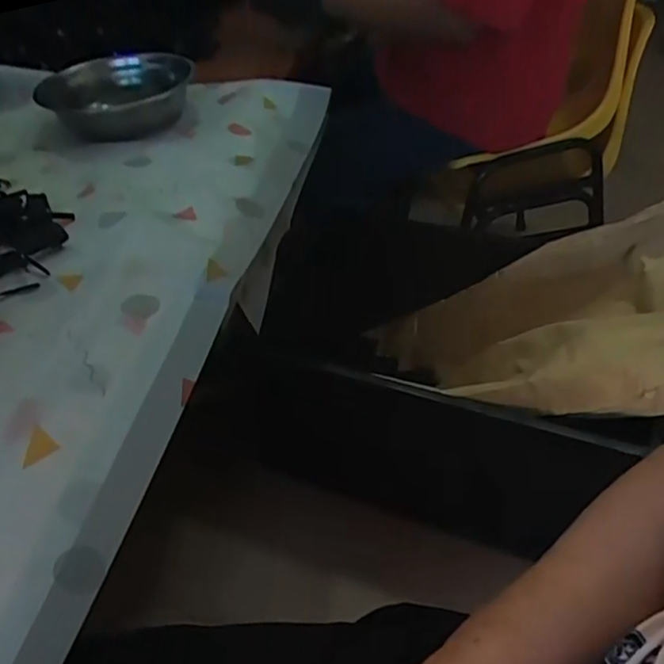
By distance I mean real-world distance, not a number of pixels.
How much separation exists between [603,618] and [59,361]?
0.41 metres

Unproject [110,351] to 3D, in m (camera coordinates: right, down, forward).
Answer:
(-0.175, 0.015, 0.494)

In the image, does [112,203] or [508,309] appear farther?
[508,309]

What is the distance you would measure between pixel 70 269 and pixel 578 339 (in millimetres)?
590

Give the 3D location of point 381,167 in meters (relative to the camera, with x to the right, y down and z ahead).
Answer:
(0.091, -0.303, 1.151)

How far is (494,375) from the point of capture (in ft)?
2.98

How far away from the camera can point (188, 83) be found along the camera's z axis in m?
0.86

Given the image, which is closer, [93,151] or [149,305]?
[149,305]

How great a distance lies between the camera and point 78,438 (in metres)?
0.42

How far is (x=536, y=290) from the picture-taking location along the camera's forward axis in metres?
1.00

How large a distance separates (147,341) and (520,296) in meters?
0.69

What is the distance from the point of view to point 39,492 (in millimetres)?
398

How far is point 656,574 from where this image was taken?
0.29m

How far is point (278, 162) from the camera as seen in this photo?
0.78 meters

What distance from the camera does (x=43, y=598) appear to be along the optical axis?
1.147 feet

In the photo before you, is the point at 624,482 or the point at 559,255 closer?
the point at 624,482

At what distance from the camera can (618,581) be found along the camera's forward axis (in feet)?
0.95

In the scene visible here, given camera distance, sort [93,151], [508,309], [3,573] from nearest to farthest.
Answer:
[3,573] < [93,151] < [508,309]

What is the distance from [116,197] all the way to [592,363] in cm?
57.5

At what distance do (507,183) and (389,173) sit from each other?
214 millimetres

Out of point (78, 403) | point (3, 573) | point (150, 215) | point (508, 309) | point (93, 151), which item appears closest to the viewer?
point (3, 573)

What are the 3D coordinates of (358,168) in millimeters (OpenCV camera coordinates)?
(50, -306, 1170)

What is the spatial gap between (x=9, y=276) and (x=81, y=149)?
261 millimetres
